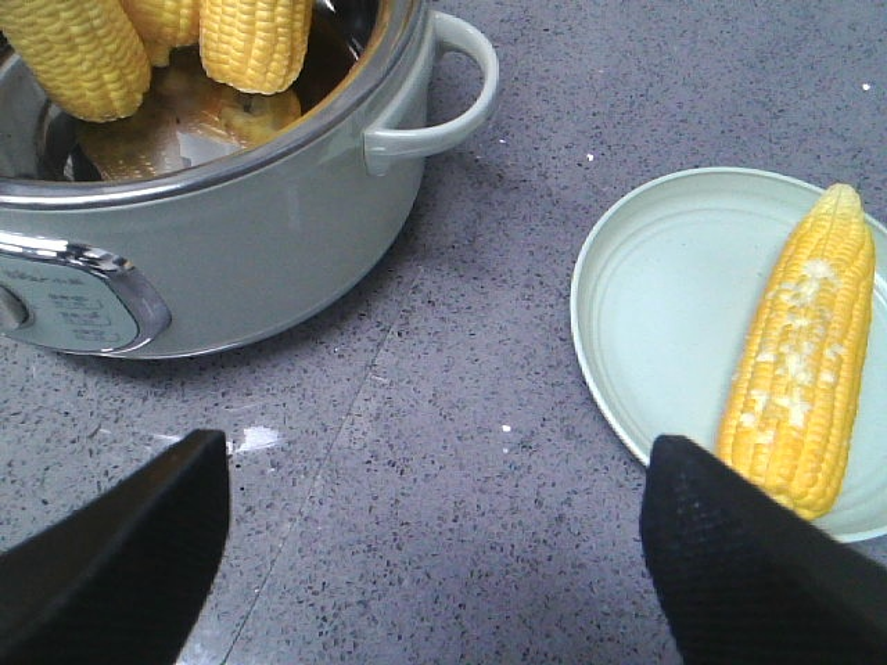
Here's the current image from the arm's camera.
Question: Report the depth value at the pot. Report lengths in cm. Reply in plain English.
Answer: 24.9 centimeters or so.

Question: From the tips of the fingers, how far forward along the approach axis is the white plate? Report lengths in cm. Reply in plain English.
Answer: About 25.4 centimeters.

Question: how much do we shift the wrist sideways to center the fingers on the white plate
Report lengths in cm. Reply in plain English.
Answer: 12.6 centimeters right to line up with the white plate.

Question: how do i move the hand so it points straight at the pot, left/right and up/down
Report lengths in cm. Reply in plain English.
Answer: Needs 8.4 centimeters left and 0.0 centimeters up to point at the pot.

